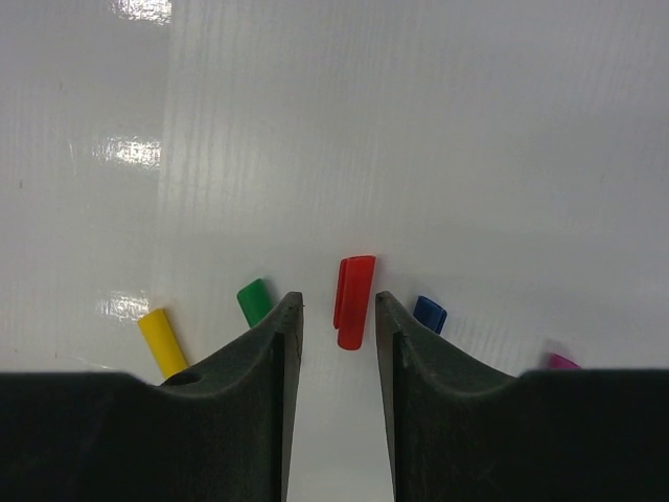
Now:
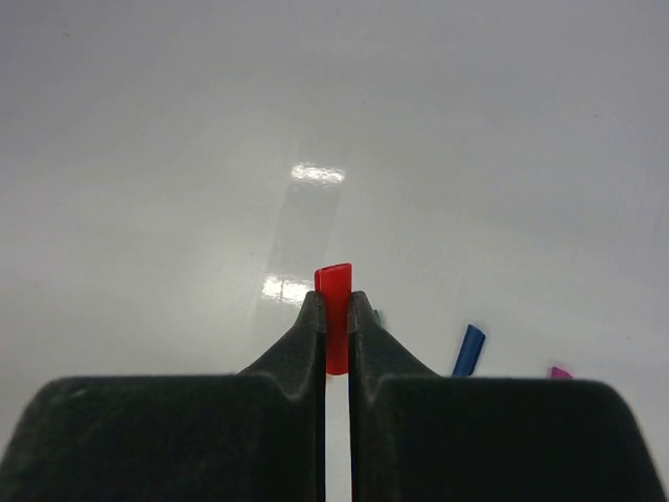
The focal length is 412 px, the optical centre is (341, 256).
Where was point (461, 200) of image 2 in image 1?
[403, 57]
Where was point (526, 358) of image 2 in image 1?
[510, 340]
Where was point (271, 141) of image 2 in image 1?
out of view
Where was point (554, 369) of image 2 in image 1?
[555, 357]
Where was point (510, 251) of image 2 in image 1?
[493, 159]
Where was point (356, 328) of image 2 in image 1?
on the gripper
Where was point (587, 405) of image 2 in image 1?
on the gripper
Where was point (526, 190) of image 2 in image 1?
[529, 32]
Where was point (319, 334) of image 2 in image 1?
on the gripper
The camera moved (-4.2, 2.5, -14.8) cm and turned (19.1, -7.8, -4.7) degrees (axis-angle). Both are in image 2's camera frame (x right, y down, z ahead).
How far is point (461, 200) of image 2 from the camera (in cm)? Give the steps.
In image 1: (403, 57)
Lens distortion: small
Corrected for the turn = (403, 57) rotated by (-19.1, 7.8, 4.7) degrees = (463, 212)
Disparity in y = 212 - 200 = 12 px
Pixels from centre = 212 - 256 = -44 px
Depth = (focal length · move down - pixels from centre · move ahead) / disparity = (412 · 2.5 - (-44) · (-14.8)) / 12 = (1030 - 651.2) / 12 = 378.8 / 12 = 31.6 cm
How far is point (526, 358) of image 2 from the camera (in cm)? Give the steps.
In image 1: (510, 340)
Lens distortion: small
Corrected for the turn = (510, 340) rotated by (-19.1, 7.8, 4.7) degrees = (597, 534)
Disparity in y = 534 - 358 = 176 px
Pixels from centre = 534 - 256 = 278 px
Depth = (focal length · move down - pixels from centre · move ahead) / disparity = (412 · 2.5 - 278 · (-14.8)) / 176 = (1030 - (-4114.4)) / 176 = 5144.4 / 176 = 29.2 cm
